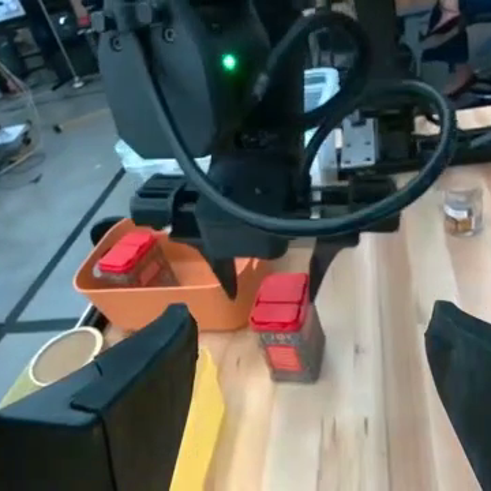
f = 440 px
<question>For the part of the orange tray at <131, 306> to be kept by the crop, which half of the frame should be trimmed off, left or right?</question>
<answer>right</answer>
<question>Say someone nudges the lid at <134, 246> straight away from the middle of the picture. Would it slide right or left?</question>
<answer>left</answer>
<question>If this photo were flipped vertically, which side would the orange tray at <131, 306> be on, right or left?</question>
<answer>left</answer>
